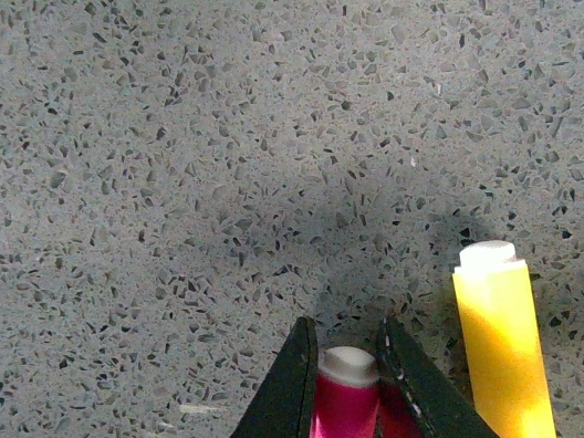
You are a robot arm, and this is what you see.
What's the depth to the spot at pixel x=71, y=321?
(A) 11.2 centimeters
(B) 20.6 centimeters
A
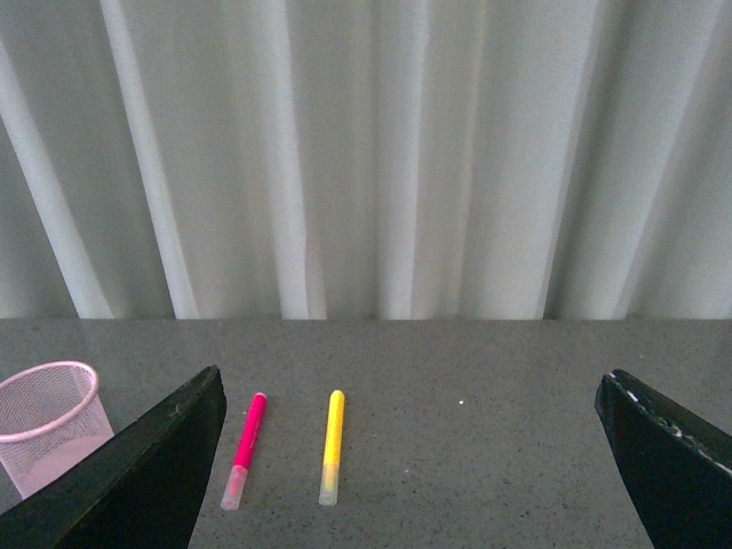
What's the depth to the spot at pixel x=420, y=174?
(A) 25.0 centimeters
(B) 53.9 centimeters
B
